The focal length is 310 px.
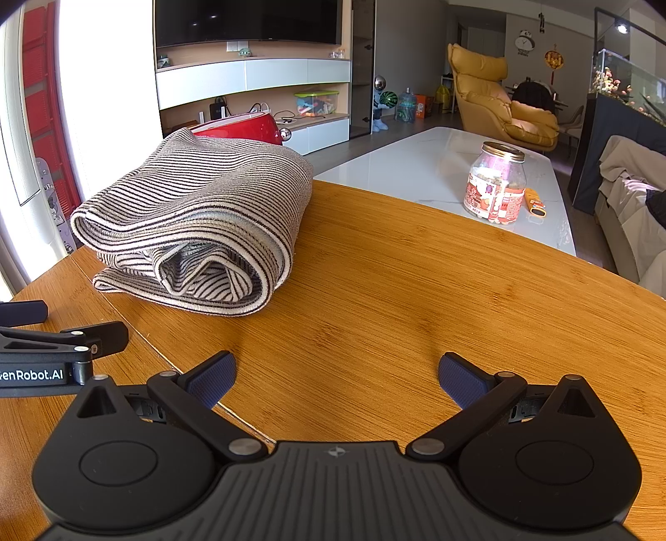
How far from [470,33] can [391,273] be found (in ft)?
22.21

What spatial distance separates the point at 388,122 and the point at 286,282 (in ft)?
12.10

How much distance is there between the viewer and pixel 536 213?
58.2 centimetres

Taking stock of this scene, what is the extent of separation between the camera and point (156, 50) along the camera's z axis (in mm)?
1025

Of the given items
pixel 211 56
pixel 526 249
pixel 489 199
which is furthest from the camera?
pixel 211 56

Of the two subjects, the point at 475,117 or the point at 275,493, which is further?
the point at 475,117

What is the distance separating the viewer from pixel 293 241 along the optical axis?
0.612ft

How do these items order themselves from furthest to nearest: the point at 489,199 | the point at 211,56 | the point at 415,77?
the point at 415,77, the point at 211,56, the point at 489,199

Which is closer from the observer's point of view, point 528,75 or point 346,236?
point 346,236

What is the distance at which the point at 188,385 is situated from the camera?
0.09 meters

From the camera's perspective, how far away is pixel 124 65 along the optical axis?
0.87m

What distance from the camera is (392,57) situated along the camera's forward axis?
296.6cm

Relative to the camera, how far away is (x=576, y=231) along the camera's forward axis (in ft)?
4.54

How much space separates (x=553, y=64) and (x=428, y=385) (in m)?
6.11

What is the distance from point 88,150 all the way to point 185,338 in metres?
1.44

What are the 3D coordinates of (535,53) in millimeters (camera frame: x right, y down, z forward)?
(3456, -3971, 3396)

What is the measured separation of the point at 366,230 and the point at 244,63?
175.4cm

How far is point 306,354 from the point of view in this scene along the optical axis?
0.16m

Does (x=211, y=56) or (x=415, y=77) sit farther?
(x=415, y=77)

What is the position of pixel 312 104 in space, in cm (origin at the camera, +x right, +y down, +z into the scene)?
(-19.4, -143.7, 221.0)

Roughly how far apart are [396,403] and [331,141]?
253.4 cm

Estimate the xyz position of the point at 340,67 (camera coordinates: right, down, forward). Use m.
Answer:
(0.031, -1.727, 2.056)

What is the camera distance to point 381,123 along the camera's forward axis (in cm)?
292.5
